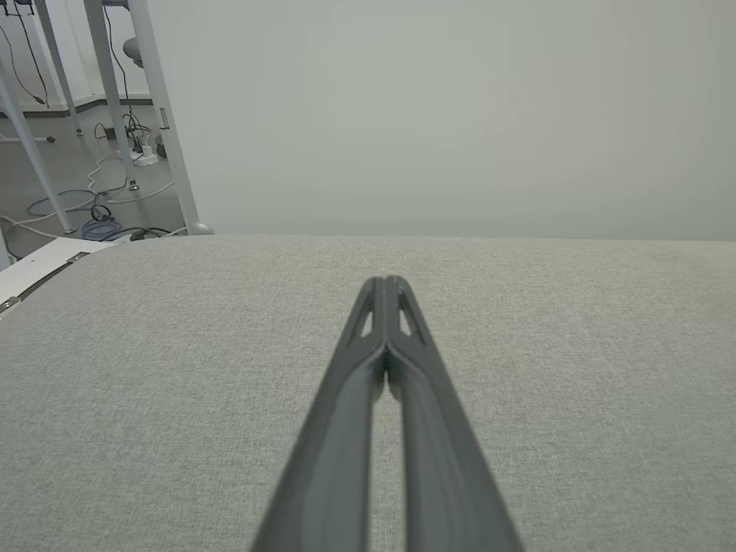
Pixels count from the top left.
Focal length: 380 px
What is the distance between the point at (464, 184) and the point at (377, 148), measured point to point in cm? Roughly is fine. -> 17 centimetres
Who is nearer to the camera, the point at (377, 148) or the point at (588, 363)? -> the point at (588, 363)
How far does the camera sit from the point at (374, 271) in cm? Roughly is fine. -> 38 centimetres
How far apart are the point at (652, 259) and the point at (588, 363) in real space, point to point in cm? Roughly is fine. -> 23 centimetres
